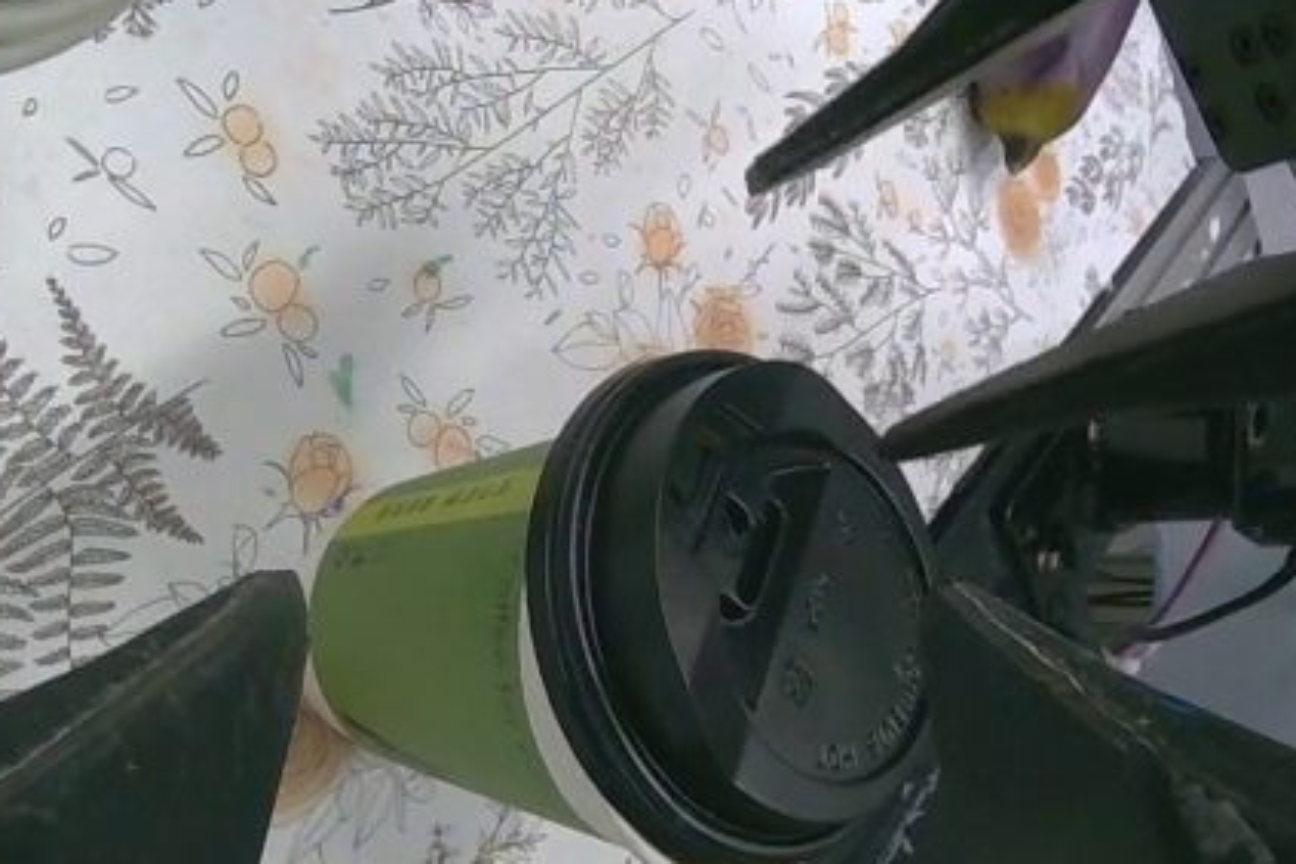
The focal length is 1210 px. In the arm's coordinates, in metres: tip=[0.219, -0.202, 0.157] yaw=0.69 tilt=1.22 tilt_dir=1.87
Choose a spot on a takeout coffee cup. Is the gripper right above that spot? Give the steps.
Takeout coffee cup: at (635, 626)
Where the gripper would land: (129, 628)
Gap right in the image ≈ 0.024 m
Gap up in the image ≈ -0.001 m
Image right, in the arm's axes = (cos(yaw), sin(yaw)) = (cos(0.69), sin(0.69)) = (0.771, 0.637)
Image up, in the arm's axes = (-sin(yaw), cos(yaw)) = (-0.637, 0.771)
Move = gap right * image right + gap up * image up = 0.024 * (0.771, 0.637) + (-0.001) * (-0.637, 0.771) = (0.019, 0.015) m
Target = tip + move = (0.219, -0.202) + (0.019, 0.015) = (0.238, -0.187) m
Length of the move = sqrt(0.019^2 + 0.015^2) = 0.024 m
Lined up (within 0.02 m)? 0.024 >= 0.02, so no
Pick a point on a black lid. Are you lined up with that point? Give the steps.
Black lid: at (739, 534)
Where the gripper would land: (129, 628)
Gap right in the image ≈ 0.043 m
Gap up in the image ≈ 0.013 m
Image right, in the arm's axes = (cos(yaw), sin(yaw)) = (cos(0.69), sin(0.69)) = (0.771, 0.637)
Image up, in the arm's axes = (-sin(yaw), cos(yaw)) = (-0.637, 0.771)
Move = gap right * image right + gap up * image up = 0.043 * (0.771, 0.637) + 0.013 * (-0.637, 0.771) = (0.025, 0.037) m
Target = tip + move = (0.219, -0.202) + (0.025, 0.037) = (0.244, -0.165) m
Length of the move = sqrt(0.025^2 + 0.037^2) = 0.045 m
Lined up (within 0.02 m)? 0.045 >= 0.02, so no
